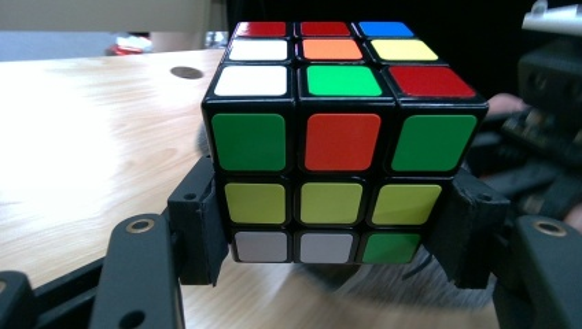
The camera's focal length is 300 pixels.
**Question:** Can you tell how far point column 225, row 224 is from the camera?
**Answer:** 9 centimeters

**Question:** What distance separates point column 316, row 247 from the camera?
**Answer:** 9 centimeters

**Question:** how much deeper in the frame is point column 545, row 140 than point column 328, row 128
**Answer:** 7 centimeters

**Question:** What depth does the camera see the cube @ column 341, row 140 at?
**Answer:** 7 centimeters

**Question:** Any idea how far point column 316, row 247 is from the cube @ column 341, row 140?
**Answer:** 4 centimeters

